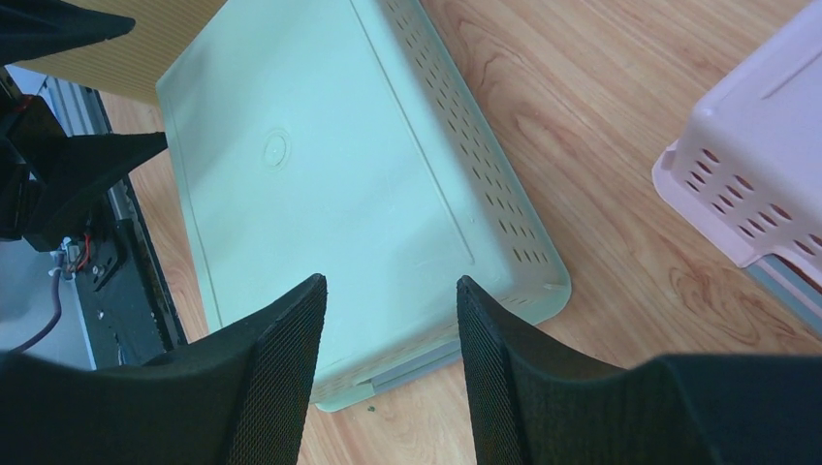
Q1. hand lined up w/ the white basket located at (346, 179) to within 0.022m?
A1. no

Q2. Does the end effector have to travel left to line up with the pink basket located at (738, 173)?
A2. no

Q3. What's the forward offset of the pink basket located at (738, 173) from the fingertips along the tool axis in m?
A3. 0.030m

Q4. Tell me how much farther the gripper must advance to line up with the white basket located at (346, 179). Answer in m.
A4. 0.079m

